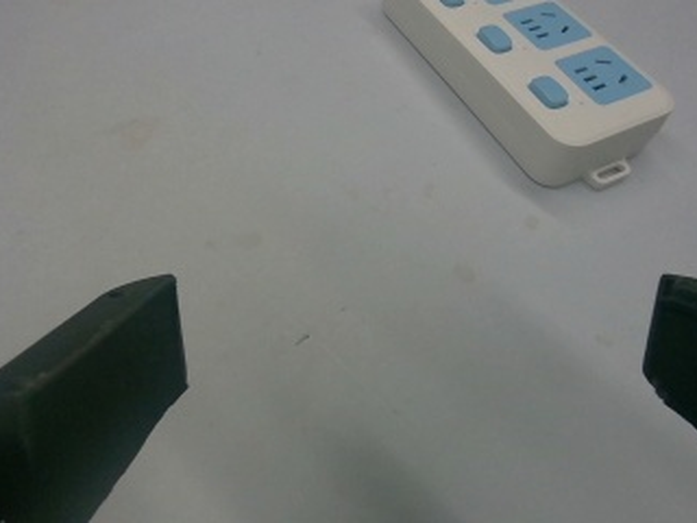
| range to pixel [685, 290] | 7.8 cm |
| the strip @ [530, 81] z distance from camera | 21.2 cm |
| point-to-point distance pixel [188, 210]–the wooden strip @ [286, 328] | Not in frame |
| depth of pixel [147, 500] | 14.9 cm |
